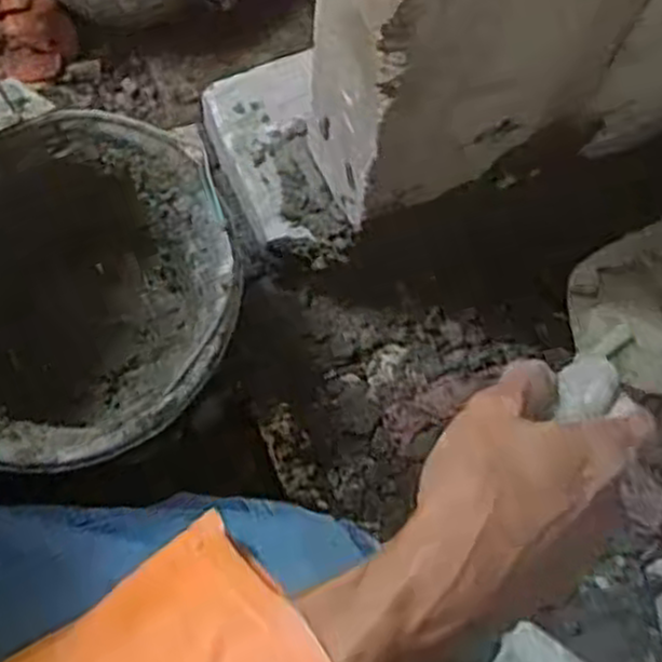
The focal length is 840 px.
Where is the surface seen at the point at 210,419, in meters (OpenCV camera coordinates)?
(-0.110, 0.076, 0.756)

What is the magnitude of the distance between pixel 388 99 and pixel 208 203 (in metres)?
0.184

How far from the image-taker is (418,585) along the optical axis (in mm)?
344

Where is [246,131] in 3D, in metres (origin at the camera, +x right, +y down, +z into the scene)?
(-0.078, -0.185, 0.750)

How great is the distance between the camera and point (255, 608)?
14.03 inches

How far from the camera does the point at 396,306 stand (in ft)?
2.554

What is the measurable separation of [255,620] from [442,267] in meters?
0.485

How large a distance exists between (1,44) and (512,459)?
76.7 cm

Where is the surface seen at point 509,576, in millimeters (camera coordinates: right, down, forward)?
(72, 99, 365)

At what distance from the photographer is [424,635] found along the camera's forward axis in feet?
1.145

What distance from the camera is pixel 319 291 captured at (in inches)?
30.88

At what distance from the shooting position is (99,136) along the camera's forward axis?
656mm

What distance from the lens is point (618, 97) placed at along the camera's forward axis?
2.265ft

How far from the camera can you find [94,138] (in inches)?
25.85

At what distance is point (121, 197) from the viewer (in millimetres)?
685

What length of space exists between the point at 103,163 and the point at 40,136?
2.13 inches
